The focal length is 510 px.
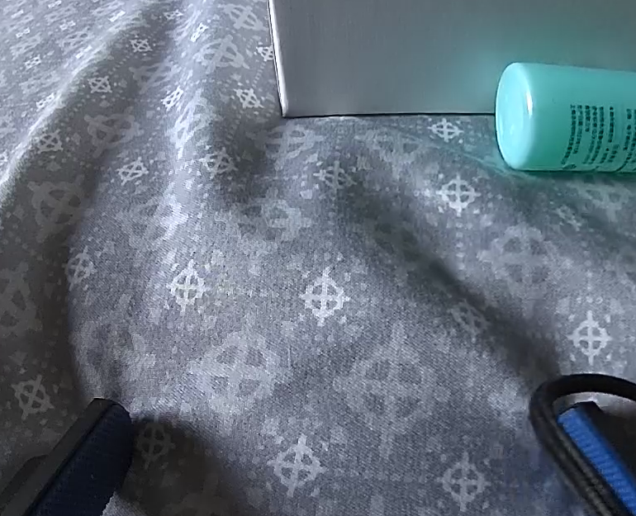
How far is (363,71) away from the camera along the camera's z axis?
158 mm

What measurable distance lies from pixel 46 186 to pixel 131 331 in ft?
0.22

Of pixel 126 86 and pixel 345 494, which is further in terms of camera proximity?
pixel 126 86

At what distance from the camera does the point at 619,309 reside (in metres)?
0.12

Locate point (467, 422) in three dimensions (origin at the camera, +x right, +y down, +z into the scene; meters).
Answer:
(0.035, 0.039, 0.112)

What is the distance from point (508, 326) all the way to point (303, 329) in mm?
54

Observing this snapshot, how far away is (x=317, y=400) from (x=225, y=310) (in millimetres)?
34

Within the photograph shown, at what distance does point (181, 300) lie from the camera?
0.440ft

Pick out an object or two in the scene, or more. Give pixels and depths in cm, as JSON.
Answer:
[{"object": "grey patterned cloth", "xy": [181, 247], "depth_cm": 14.4}, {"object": "teal bottle", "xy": [635, 123], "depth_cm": 13.4}]

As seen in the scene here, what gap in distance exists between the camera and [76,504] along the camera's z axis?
81 millimetres

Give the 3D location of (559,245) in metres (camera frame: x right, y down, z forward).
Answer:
(0.070, -0.004, 0.135)

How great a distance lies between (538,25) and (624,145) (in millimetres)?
48

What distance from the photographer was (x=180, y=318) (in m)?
0.13

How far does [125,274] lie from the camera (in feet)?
0.47

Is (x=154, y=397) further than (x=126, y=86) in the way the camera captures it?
No

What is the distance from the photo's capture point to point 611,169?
147 mm

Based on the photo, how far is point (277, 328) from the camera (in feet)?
0.42

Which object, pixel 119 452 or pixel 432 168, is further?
pixel 432 168
